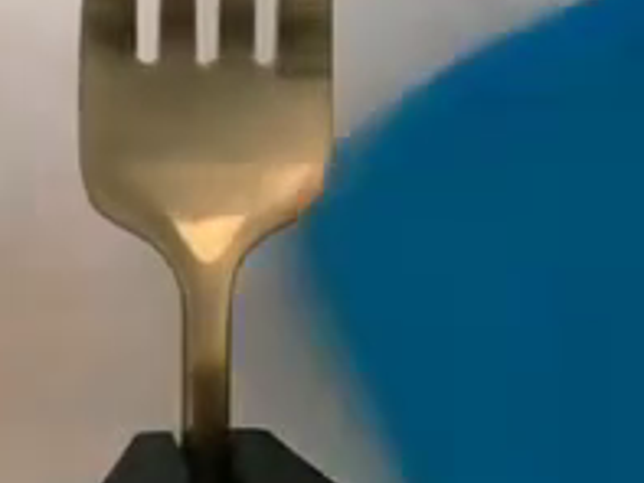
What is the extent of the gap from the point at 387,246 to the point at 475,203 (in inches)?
0.79

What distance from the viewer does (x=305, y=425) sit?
209 mm

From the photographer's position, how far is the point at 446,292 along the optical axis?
0.718ft

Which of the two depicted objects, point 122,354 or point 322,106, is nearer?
point 322,106

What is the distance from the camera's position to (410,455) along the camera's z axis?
21.6 centimetres

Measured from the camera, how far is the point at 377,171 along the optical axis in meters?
0.214

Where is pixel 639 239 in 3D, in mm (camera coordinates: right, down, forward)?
(62, 0, 232)

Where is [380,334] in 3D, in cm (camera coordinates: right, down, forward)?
(1.0, 1.8, 21.4)

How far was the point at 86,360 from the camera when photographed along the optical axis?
0.195 metres

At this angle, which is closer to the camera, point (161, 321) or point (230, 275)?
point (230, 275)

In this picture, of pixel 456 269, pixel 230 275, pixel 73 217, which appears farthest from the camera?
pixel 456 269

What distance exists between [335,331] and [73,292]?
0.170 ft

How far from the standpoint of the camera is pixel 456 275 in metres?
0.220

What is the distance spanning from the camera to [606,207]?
230 mm

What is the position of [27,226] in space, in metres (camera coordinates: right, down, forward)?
(-0.055, -0.003, 0.192)

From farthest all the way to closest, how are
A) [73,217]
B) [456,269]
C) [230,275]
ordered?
[456,269] → [73,217] → [230,275]

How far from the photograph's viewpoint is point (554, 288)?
226mm

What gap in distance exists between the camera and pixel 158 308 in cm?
20.0

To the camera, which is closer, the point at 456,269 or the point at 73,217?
the point at 73,217

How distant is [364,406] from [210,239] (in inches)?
4.51

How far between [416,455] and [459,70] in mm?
77
